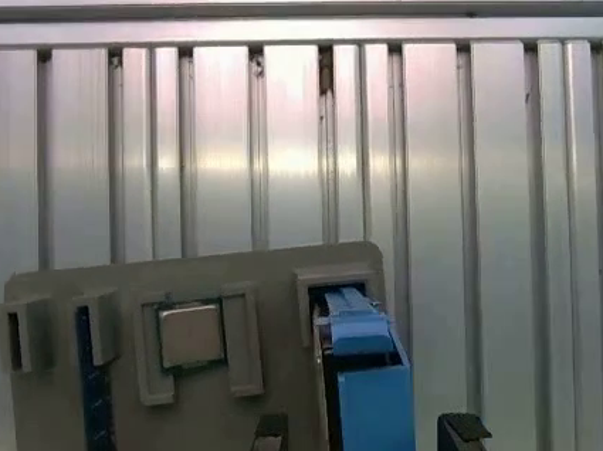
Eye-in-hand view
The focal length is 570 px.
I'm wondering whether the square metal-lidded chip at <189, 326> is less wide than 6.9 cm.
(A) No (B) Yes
(B) Yes

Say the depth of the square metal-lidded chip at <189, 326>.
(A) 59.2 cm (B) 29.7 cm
(B) 29.7 cm

